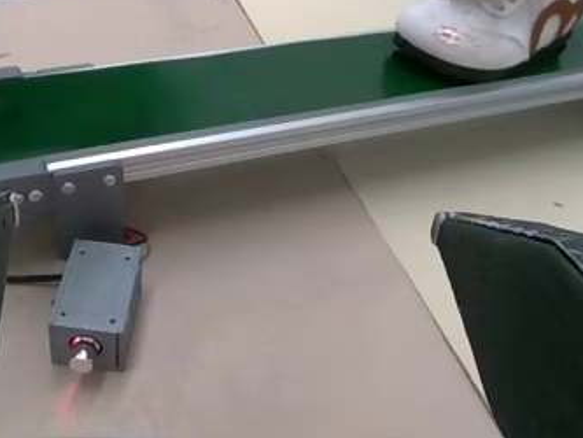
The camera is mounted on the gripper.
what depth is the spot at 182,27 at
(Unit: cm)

62.7 cm

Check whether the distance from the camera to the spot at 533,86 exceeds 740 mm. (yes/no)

No

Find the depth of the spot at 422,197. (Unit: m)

0.499 m

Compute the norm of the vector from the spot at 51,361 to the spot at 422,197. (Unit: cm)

27.8 cm

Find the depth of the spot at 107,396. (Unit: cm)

33.6 cm

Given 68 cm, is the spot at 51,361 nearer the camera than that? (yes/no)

Yes

